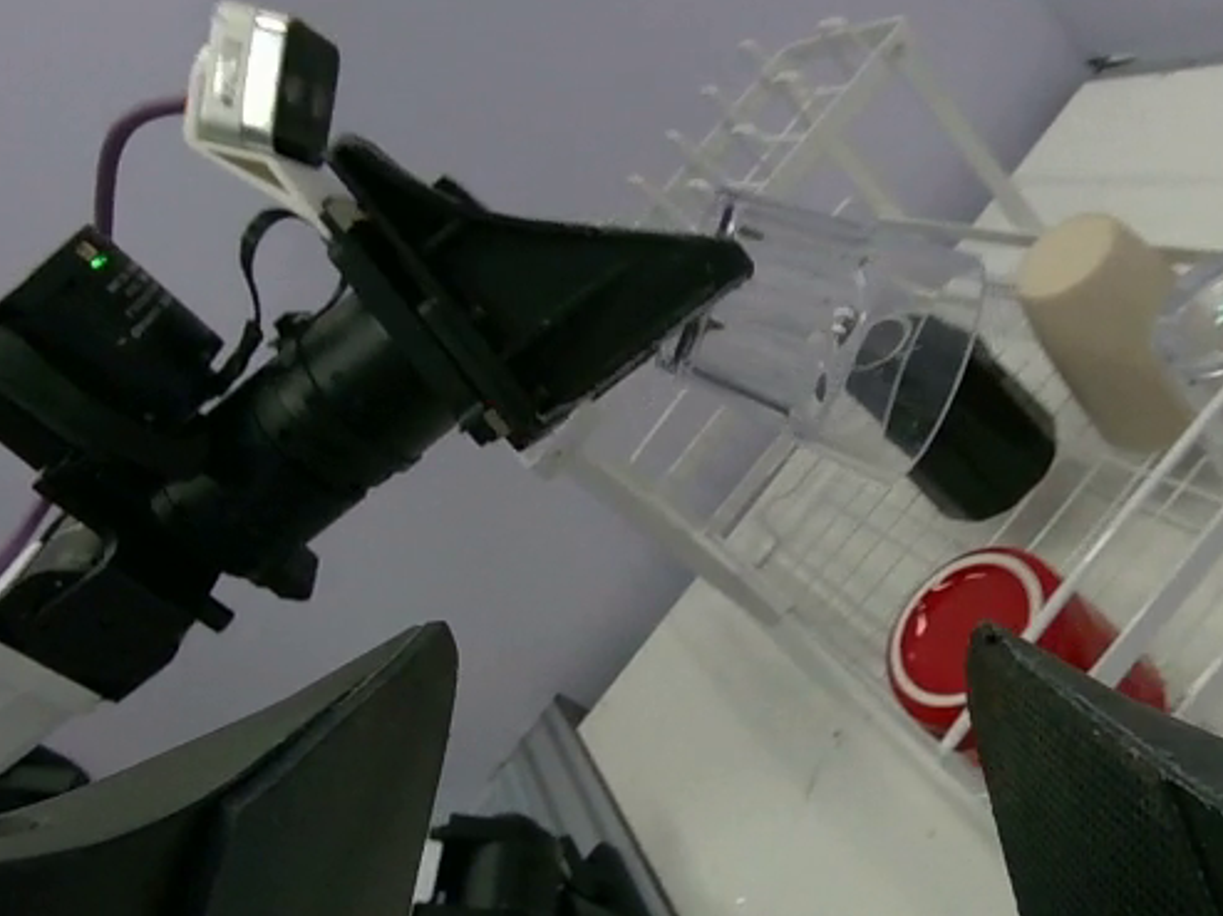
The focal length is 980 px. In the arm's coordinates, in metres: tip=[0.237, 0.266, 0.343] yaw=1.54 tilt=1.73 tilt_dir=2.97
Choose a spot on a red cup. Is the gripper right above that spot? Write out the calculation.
Red cup: pixel (1000, 587)
Going straight down, the gripper lands: below the image
Gap right in the image ≈ -0.028 m
Gap up in the image ≈ 0.183 m
Image right, in the arm's axes = (cos(yaw), sin(yaw)) = (cos(1.54), sin(1.54)) = (0.031, 1.000)
Image up, in the arm's axes = (-sin(yaw), cos(yaw)) = (-1.000, 0.031)
Move = gap right × image right + gap up × image up = -0.028 × (0.031, 1.000) + 0.183 × (-1.000, 0.031) = (-0.184, -0.022) m
Target = tip + move = (0.237, 0.266) + (-0.184, -0.022) = (0.053, 0.244) m
Distance to move = √((-0.184)² + (-0.022)²) = 0.185 m
Lined up (within 0.02 m)? 0.185 ≥ 0.02, so no
